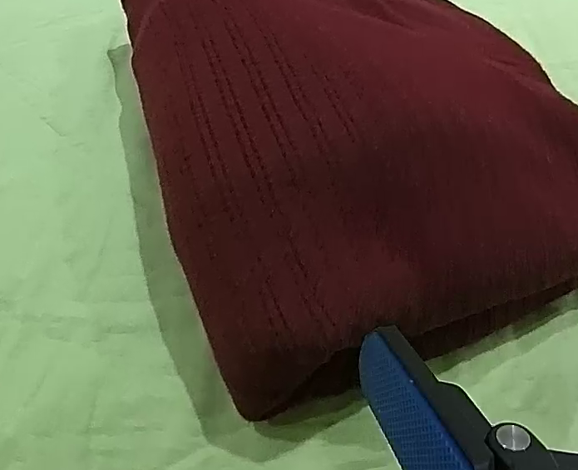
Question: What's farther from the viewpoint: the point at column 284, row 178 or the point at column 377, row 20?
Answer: The point at column 377, row 20

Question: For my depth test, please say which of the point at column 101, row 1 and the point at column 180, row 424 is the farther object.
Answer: The point at column 101, row 1

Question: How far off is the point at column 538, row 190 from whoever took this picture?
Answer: 8.4 inches

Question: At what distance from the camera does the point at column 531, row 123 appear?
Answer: 9.0 inches

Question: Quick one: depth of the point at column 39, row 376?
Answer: 7.6 inches

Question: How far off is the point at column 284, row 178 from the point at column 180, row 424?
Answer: 4.1 inches

